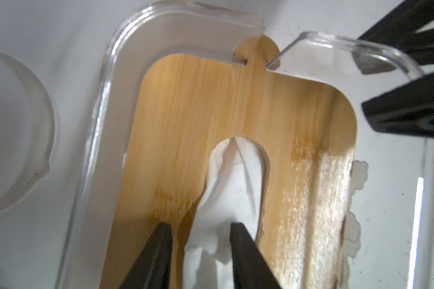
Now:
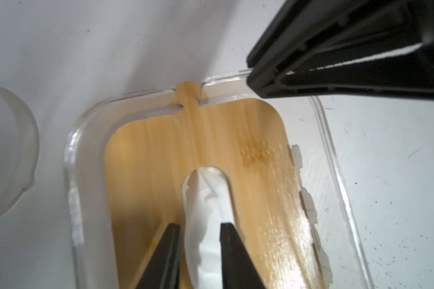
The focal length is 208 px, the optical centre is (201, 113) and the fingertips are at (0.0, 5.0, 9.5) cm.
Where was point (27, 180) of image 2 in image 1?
[40, 165]
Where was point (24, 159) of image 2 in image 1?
[38, 143]
